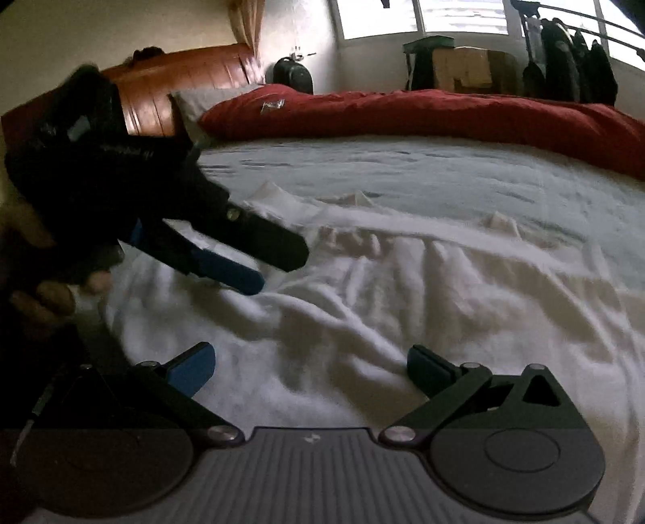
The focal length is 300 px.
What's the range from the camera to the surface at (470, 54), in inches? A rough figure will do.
45 in

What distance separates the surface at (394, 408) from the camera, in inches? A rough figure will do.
5 in

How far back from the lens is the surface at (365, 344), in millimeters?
154 mm

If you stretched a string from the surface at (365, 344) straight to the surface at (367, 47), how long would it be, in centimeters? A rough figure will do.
266 cm

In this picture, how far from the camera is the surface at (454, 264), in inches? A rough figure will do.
7 in

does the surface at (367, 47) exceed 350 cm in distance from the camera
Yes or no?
no

